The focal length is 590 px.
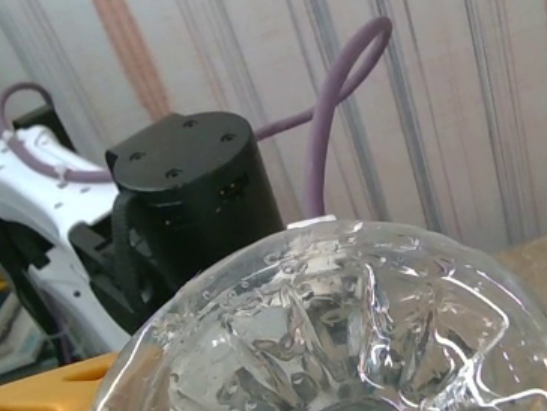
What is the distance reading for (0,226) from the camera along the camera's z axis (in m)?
0.50

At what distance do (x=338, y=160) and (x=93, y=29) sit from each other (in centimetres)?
34.1

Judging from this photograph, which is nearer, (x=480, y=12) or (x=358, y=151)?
(x=480, y=12)

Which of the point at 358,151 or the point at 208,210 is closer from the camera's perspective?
the point at 208,210

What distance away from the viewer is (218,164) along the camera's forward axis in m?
0.23

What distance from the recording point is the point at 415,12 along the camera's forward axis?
0.70 m

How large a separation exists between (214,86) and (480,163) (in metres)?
0.38

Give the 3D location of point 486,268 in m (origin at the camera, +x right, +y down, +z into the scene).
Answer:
(0.030, 0.009, 0.080)

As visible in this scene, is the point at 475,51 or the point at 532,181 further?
the point at 532,181

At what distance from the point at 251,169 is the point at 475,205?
671 millimetres

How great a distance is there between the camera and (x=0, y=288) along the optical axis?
1.15 metres

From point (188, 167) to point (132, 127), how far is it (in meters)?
0.55

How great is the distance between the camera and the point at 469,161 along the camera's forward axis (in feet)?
2.63

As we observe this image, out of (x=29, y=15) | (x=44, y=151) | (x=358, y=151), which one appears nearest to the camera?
(x=44, y=151)

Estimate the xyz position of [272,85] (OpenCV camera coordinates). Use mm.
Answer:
(0, -151, 741)

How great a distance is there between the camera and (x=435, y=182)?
816 millimetres

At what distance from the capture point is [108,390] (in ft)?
0.26

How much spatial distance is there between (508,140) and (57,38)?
1.937 ft

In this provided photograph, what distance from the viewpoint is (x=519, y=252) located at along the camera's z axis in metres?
0.78

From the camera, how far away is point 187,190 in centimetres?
23.1

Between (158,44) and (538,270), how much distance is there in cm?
55.6

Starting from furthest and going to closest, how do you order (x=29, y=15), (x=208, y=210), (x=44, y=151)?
(x=29, y=15)
(x=44, y=151)
(x=208, y=210)

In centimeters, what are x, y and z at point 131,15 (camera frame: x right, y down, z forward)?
(-16.3, -22.0, 69.6)
